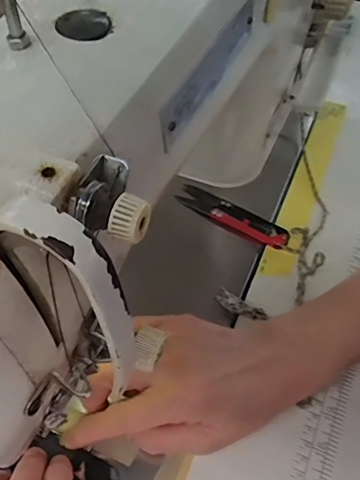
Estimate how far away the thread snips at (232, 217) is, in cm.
40.9
